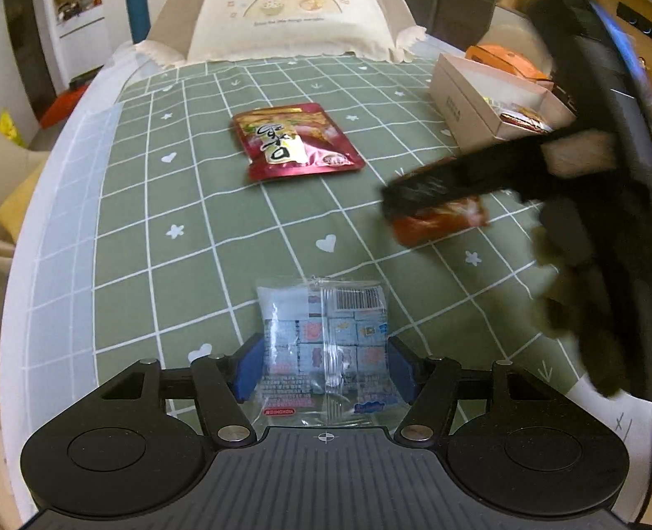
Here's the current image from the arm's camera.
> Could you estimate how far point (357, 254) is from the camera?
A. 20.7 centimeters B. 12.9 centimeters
A. 20.7 centimeters
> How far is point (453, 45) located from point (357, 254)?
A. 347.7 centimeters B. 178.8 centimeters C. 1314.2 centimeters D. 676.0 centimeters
B. 178.8 centimeters
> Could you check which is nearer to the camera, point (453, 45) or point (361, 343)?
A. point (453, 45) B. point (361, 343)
B. point (361, 343)
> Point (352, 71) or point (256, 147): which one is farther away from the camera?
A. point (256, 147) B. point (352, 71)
B. point (352, 71)
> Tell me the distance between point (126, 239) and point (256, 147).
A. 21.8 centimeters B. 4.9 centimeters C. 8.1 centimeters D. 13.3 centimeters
D. 13.3 centimeters
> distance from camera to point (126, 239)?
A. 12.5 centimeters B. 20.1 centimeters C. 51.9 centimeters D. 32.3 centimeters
B. 20.1 centimeters
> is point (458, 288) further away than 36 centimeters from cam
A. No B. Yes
A. No
